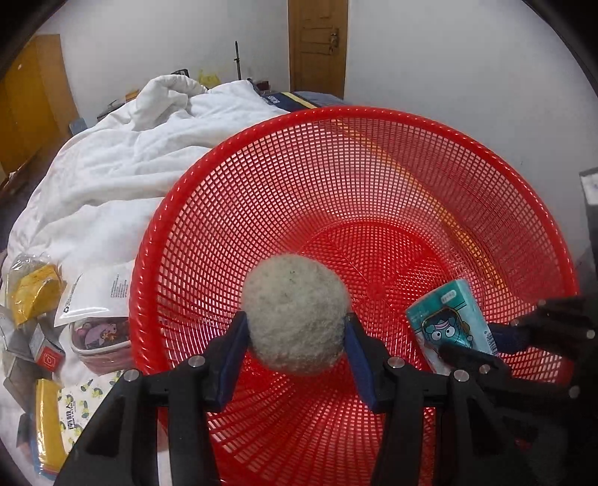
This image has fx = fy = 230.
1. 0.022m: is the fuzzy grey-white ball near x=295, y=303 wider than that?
Yes
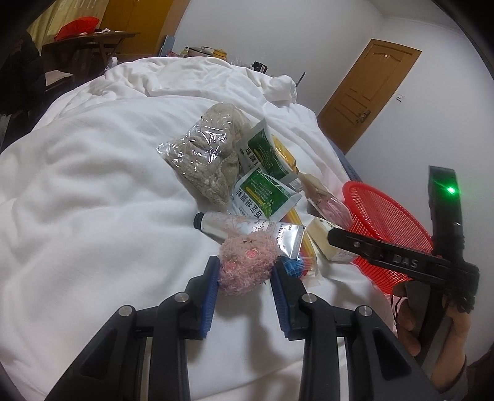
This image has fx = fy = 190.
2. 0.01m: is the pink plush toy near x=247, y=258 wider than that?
Yes
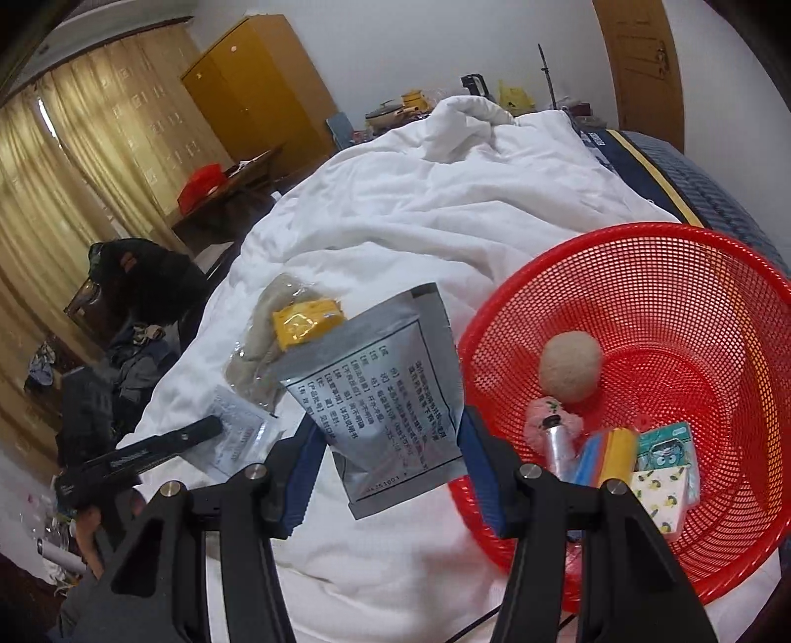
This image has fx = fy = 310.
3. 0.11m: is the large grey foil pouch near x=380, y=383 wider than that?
No
